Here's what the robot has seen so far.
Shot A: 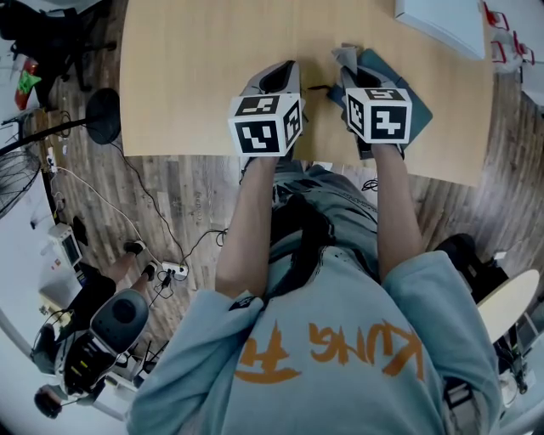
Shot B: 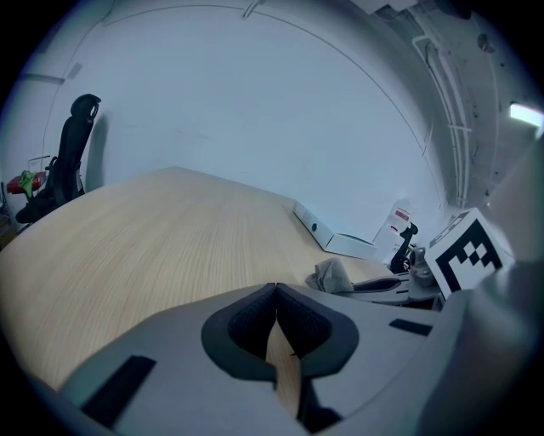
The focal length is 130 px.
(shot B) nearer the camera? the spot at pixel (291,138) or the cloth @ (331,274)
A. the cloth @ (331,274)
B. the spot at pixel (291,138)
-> A.
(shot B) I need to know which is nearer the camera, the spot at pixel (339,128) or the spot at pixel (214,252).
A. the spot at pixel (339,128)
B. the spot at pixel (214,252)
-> B.
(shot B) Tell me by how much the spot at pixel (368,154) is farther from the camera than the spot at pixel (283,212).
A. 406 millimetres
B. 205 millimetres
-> A.
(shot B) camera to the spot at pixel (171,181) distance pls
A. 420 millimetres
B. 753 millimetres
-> A.
